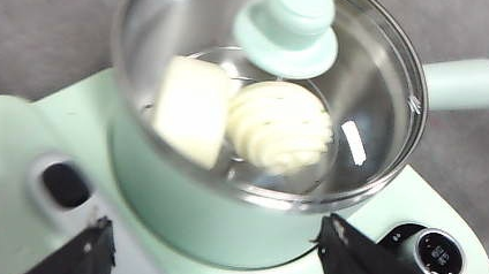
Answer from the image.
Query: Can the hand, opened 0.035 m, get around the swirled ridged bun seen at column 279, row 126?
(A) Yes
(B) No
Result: (B) No
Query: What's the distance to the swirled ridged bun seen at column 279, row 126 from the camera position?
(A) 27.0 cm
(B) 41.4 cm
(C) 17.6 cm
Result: (A) 27.0 cm
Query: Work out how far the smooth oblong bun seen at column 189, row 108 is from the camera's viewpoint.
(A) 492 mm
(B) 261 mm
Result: (B) 261 mm
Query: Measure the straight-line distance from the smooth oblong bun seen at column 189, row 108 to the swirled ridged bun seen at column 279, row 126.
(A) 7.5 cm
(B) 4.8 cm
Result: (B) 4.8 cm
